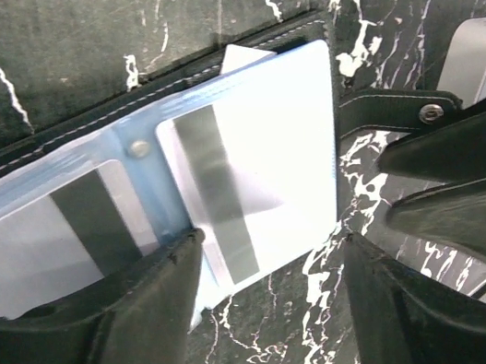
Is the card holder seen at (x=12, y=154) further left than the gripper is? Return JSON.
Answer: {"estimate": true}
